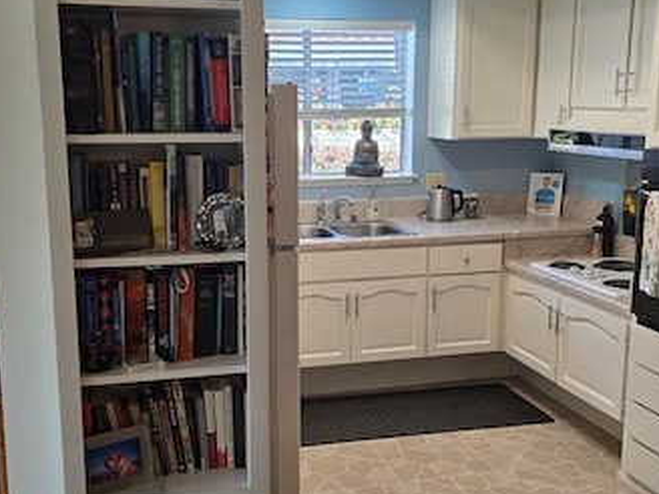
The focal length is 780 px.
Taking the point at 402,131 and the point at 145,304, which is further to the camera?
the point at 402,131

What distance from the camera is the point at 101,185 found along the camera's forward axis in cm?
196

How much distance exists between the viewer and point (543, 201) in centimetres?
477

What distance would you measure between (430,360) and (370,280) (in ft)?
2.47

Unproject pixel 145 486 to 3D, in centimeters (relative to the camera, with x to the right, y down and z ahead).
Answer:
(-48, 62, 200)

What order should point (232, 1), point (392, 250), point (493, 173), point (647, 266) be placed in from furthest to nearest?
1. point (493, 173)
2. point (392, 250)
3. point (647, 266)
4. point (232, 1)

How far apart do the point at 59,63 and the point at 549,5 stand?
3238 millimetres

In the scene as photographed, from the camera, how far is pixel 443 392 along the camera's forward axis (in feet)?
14.7

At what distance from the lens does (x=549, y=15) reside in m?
4.28

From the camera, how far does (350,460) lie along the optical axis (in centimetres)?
362

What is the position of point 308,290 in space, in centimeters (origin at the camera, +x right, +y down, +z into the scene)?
(-11, 22, 398)

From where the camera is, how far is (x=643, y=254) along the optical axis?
3.12 m

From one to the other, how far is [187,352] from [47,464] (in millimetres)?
473

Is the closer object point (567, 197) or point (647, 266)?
point (647, 266)

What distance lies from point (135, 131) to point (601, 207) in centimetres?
317

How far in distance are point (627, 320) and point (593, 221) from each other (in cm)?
118

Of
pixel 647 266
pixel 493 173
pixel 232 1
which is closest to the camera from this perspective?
pixel 232 1

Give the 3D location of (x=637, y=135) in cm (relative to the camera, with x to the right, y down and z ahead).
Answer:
(141, -51, 366)

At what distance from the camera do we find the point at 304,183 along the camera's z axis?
14.9ft

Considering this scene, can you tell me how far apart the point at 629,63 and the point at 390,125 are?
1.49 m

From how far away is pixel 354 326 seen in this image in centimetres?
409

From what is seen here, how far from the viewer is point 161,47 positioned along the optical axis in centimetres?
192
